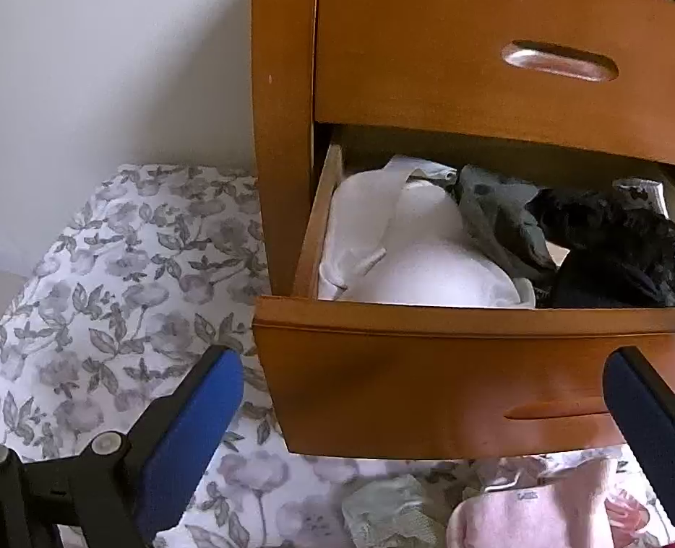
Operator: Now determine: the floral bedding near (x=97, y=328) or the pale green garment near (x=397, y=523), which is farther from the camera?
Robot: The floral bedding
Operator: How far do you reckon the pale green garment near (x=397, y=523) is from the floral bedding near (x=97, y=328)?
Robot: 42 centimeters
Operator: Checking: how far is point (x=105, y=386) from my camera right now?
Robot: 46 centimeters
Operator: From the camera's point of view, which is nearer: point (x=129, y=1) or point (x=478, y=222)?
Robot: Point (x=478, y=222)
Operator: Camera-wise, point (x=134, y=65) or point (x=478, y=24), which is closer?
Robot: Point (x=478, y=24)
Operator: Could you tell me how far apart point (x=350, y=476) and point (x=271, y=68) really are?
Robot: 36 centimeters
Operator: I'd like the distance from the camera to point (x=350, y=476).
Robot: 39 centimeters
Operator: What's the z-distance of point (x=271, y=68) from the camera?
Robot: 30 centimeters
